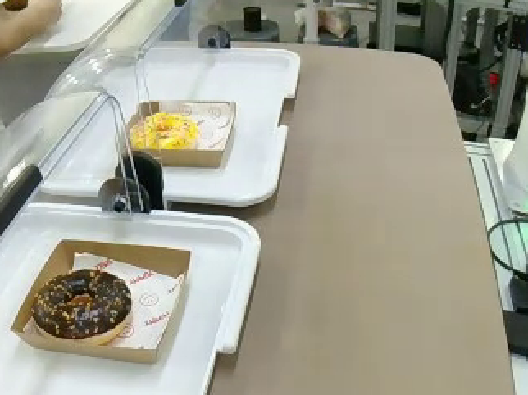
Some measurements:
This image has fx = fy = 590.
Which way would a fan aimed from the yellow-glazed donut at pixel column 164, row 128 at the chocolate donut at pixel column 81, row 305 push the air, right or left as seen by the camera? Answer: left
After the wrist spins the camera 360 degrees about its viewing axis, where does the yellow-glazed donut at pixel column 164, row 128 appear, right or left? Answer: left
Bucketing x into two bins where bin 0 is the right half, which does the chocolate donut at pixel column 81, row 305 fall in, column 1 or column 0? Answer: column 1
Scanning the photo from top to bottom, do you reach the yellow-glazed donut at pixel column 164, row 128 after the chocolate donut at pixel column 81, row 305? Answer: no
